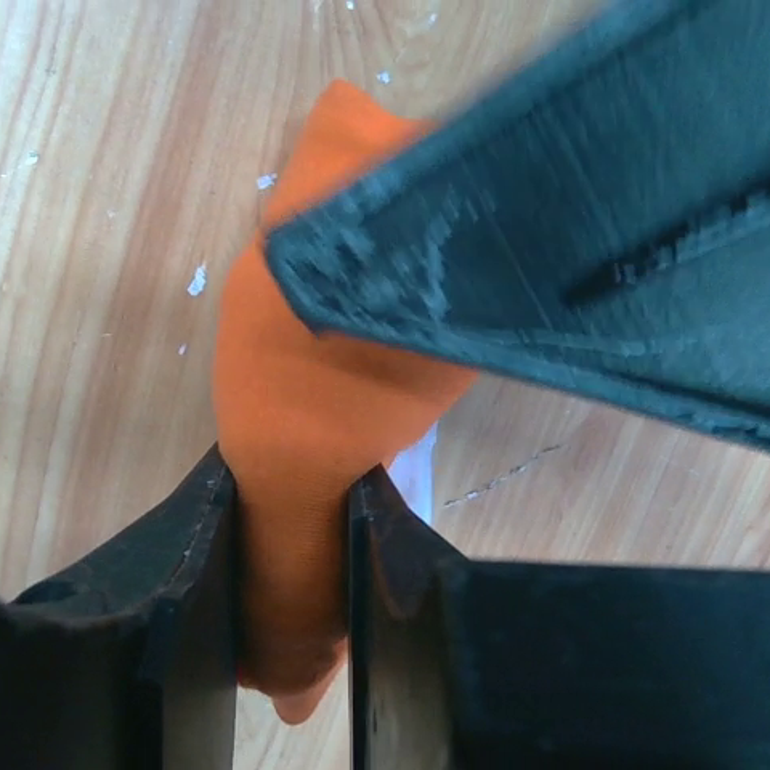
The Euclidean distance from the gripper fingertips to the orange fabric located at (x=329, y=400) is 1.5 inches.
